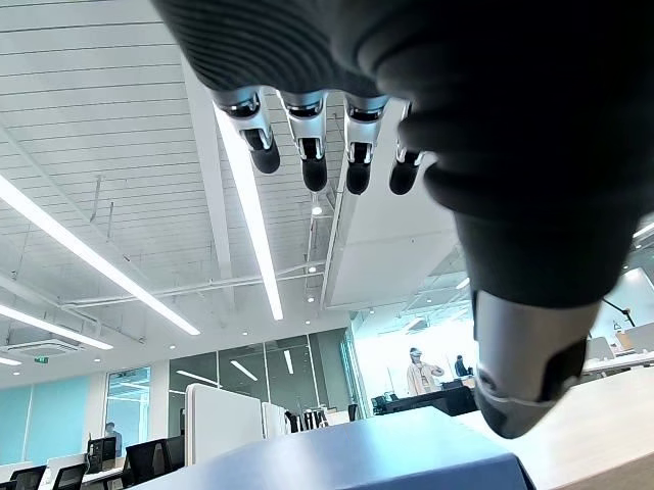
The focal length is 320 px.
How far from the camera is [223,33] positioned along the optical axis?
0.060 meters

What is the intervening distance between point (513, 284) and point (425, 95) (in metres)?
0.035

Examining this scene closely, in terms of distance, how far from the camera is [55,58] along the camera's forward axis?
6.036 feet

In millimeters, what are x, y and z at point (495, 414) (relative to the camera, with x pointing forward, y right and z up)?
(79, 40, -38)

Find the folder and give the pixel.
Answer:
[358,459]

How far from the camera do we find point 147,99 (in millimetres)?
2160

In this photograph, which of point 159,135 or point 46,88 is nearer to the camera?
point 46,88

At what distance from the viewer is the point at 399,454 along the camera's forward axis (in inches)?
5.07

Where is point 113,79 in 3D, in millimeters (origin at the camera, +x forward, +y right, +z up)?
(2008, -1377, 1154)

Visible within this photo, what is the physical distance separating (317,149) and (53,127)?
2895mm

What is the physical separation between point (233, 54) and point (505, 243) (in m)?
0.065

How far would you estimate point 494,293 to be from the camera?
0.061 metres

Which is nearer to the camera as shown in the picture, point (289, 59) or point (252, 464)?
point (289, 59)

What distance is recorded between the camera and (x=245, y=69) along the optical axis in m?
0.073

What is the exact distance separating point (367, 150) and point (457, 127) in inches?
5.67

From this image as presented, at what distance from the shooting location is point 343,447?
0.167m

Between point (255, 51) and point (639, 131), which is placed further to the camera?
point (255, 51)

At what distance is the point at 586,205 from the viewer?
44mm
